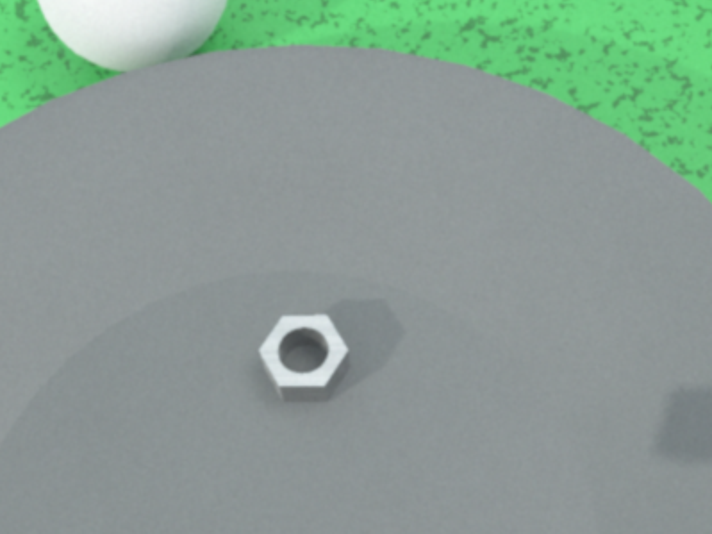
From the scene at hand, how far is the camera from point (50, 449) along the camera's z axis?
269 millimetres

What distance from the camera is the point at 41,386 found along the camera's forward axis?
0.907 ft

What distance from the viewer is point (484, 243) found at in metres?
0.280

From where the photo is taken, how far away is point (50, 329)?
280 mm

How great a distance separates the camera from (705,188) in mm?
295

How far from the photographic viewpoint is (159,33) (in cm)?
29.4
